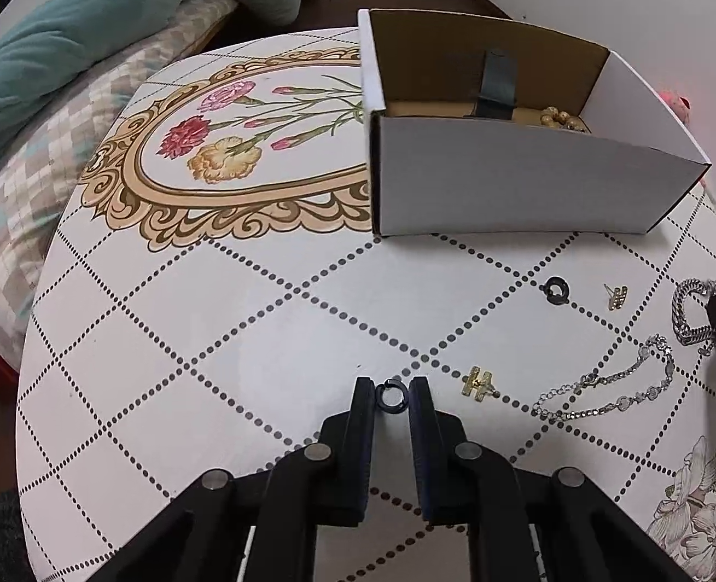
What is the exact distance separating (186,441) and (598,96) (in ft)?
1.072

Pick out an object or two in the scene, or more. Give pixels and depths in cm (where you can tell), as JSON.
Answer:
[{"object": "table", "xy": [222, 365], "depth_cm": 13.5}, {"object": "small black ring", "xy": [392, 393]}, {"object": "teal blanket", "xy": [86, 37]}, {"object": "heavy silver curb-link bracelet", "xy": [687, 310]}, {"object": "small gold H-shaped earring", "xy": [478, 383], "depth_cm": 12.6}, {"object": "floral medallion", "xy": [211, 146], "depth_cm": 19.5}]

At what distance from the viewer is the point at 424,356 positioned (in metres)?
0.133

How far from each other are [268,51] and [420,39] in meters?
0.176

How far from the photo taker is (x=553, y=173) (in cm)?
11.4

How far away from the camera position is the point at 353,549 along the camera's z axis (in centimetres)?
10.1

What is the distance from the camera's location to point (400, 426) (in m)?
0.122

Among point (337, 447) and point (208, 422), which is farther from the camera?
point (208, 422)

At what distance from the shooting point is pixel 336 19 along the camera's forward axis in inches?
47.73

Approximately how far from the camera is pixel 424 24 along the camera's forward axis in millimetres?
149

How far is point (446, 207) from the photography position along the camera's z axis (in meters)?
0.137

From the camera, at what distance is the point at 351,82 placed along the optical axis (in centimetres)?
21.7

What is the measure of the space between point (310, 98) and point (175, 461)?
23.3cm

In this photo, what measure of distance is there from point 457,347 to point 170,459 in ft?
0.444

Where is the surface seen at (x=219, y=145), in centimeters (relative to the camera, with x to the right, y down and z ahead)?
(-9.3, -9.6, 19.5)

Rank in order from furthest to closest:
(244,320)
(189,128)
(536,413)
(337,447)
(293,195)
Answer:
(189,128) > (293,195) > (244,320) > (536,413) > (337,447)

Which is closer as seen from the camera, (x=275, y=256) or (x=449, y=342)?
(x=449, y=342)

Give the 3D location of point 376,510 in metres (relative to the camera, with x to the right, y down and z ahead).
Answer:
(0.005, 0.083, 0.108)
